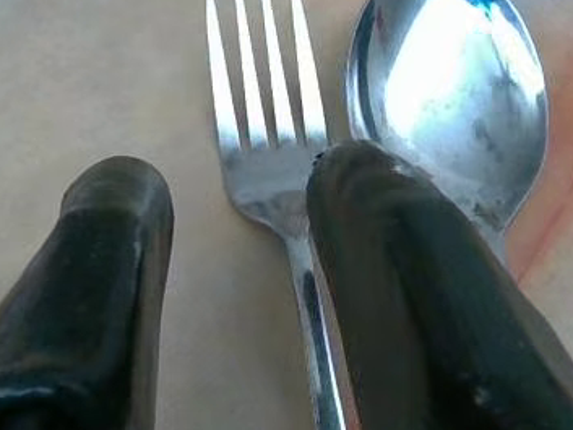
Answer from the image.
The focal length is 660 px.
- camera-to-spoon seen at <447, 81> distance: 14.1 cm
- viewer distance to the fork seen at <275, 153>: 13.4 cm
- the surface at <544, 145> camera depth: 13.9 cm
- farther from camera (the surface at <239, 262> vs the surface at <258, 10>): the surface at <258, 10>
